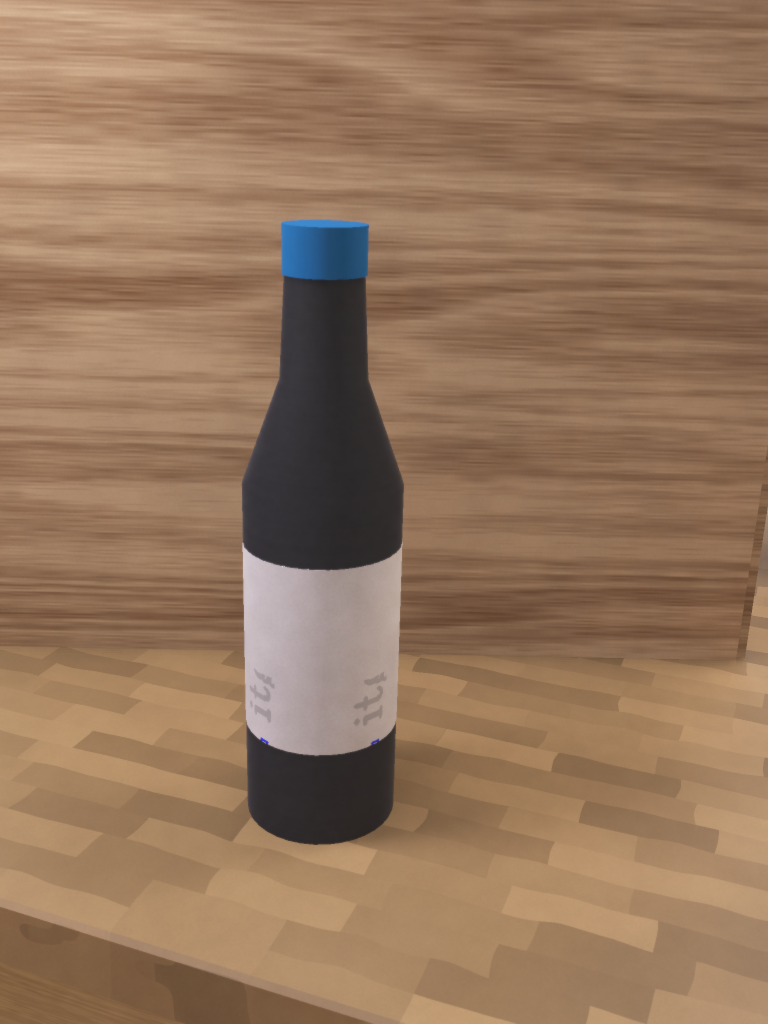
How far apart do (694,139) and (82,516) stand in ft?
1.12

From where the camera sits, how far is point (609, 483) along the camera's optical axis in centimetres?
54.5

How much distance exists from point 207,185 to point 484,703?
10.87 inches

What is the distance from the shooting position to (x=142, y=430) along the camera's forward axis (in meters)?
0.53

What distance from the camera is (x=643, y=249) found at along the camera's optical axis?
50.6 centimetres

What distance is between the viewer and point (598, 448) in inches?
21.20

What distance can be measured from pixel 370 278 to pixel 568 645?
0.22m

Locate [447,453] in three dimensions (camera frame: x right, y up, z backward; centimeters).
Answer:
(3.1, 2.9, -53.9)

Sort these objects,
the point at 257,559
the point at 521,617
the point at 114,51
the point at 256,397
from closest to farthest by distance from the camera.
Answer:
the point at 257,559 → the point at 114,51 → the point at 256,397 → the point at 521,617

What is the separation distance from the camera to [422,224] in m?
0.50

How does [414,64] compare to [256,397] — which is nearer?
[414,64]

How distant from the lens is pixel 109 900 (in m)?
0.39

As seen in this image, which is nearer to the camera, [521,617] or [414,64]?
[414,64]

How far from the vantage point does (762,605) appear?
25.52 inches

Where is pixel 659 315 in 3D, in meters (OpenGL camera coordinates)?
(0.131, 0.093, -0.517)

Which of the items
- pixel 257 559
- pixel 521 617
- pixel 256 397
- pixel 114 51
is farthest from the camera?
pixel 521 617

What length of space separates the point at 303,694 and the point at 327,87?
268 mm

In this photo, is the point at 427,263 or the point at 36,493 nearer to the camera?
the point at 427,263

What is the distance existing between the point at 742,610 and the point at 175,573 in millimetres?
295

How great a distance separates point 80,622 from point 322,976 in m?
0.27

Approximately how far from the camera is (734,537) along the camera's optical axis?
555 mm

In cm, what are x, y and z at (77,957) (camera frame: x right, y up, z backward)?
(-10.7, -15.6, -38.1)

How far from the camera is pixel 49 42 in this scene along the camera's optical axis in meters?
0.47
